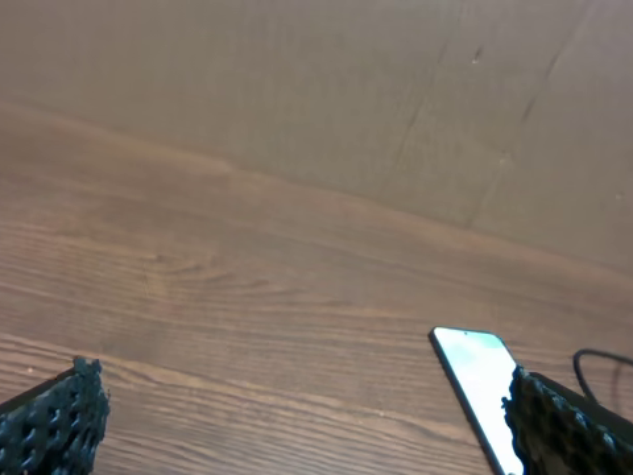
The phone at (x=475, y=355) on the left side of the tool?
No
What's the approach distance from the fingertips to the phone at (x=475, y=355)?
22.6 centimetres
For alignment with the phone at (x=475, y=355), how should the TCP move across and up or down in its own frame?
14.7 centimetres to the right, then 19.0 centimetres down
